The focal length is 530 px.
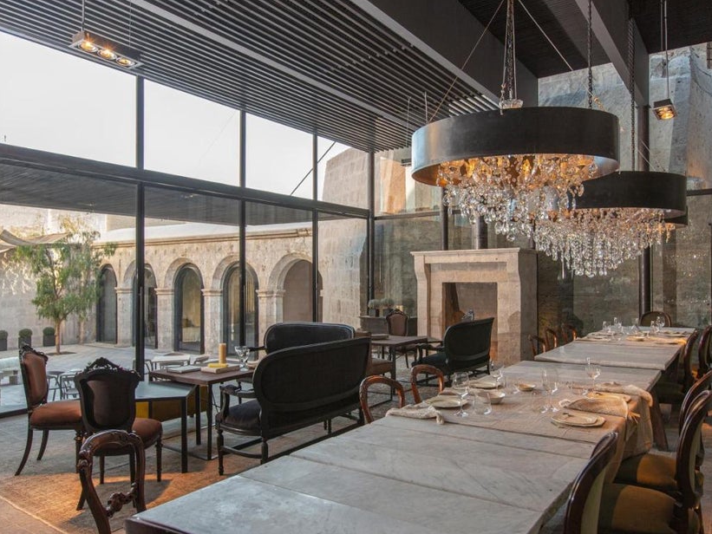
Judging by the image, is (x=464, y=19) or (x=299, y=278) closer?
(x=464, y=19)

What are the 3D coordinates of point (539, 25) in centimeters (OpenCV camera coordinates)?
(243, -319, 698)

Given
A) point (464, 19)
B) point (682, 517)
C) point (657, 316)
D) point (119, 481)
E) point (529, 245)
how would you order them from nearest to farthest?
1. point (682, 517)
2. point (119, 481)
3. point (464, 19)
4. point (657, 316)
5. point (529, 245)

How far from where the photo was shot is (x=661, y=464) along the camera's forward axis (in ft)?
8.87

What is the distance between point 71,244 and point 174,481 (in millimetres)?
3992

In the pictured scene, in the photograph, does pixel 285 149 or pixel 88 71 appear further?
pixel 285 149

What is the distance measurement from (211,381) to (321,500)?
2.72 meters

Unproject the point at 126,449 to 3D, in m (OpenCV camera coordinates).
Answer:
(-1.48, 1.18, 3.45)

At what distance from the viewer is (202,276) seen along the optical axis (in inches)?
350

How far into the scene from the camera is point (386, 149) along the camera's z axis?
11.0m

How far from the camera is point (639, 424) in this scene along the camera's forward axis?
2.98 metres

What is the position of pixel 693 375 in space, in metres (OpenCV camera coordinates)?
(3.56, 1.15, 5.46)

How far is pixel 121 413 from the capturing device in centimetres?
364

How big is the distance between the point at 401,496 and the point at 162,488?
2672 millimetres

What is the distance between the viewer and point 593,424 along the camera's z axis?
252 cm

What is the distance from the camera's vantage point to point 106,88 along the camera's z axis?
6967 millimetres

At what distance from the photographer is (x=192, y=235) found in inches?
335

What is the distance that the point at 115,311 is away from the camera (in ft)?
23.0

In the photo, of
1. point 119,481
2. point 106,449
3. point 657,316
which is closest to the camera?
point 106,449

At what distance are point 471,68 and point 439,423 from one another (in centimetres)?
550

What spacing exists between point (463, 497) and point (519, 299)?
26.2ft

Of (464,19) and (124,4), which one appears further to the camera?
(464,19)

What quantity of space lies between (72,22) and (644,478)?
6.35 metres
